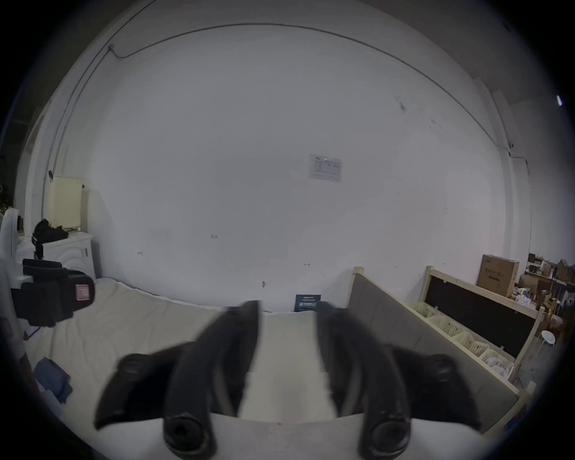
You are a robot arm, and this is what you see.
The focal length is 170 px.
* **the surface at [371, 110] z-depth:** 102 centimeters
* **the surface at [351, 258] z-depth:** 111 centimeters
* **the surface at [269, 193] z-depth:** 102 centimeters
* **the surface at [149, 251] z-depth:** 97 centimeters
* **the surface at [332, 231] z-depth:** 108 centimeters
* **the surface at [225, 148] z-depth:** 96 centimeters
